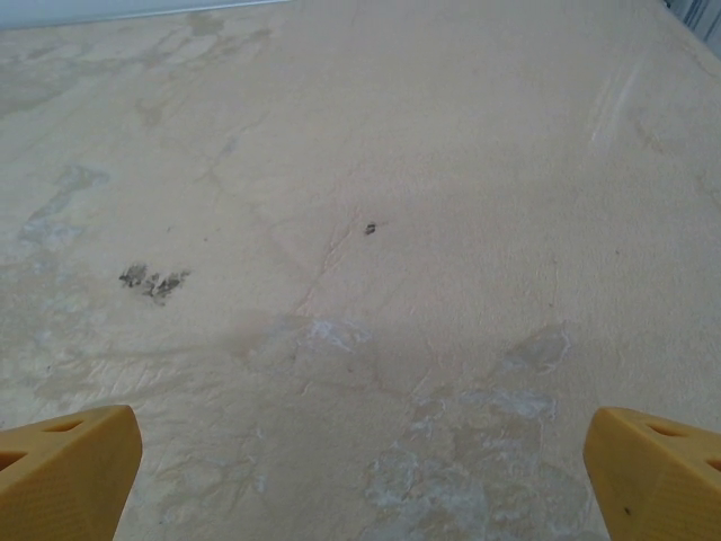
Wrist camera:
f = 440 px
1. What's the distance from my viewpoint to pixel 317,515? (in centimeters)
13.6 cm.
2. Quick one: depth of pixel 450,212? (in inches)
8.1 in.
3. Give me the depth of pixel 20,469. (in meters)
0.066 m.
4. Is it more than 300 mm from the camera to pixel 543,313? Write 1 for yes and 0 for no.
0
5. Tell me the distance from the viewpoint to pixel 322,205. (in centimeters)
21.4 cm.
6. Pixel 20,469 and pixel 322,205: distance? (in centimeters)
16.3 cm.
